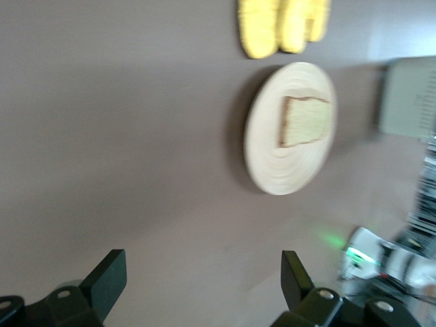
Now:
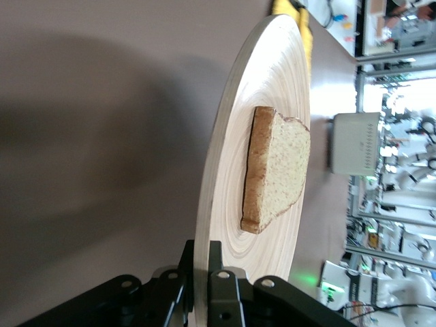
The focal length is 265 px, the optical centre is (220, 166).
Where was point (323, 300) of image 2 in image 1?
[347, 264]
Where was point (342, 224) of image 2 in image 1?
[406, 194]
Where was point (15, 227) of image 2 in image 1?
out of view
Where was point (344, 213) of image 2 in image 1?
[412, 182]
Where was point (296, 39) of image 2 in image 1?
out of view
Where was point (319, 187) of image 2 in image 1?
[352, 146]
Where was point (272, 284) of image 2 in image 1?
on the gripper
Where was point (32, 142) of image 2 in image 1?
out of view
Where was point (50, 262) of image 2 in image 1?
out of view
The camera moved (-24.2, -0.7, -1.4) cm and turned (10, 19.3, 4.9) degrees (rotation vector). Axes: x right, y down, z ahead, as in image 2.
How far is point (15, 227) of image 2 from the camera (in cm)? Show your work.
Same point in image 1: out of view, so can't triangulate
Depth by eye ≈ 18.5 cm
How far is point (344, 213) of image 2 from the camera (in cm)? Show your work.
Same point in image 1: (412, 182)
Lens distortion: small
With the camera's turn undone = (412, 182) rotated by (-10, -19.3, -4.9) degrees = (304, 213)
Parallax in x = 304 - 344 = -40 px
Pixels from centre = 304 - 220 = 84 px
Depth = (focal length * move right - pixels from centre * move ahead) / parallax = (265 * (-24.2) - 84 * (-1.4)) / (-40) = (-6413 - (-117.6)) / (-40) = -6295.4 / (-40) = 157.4 cm
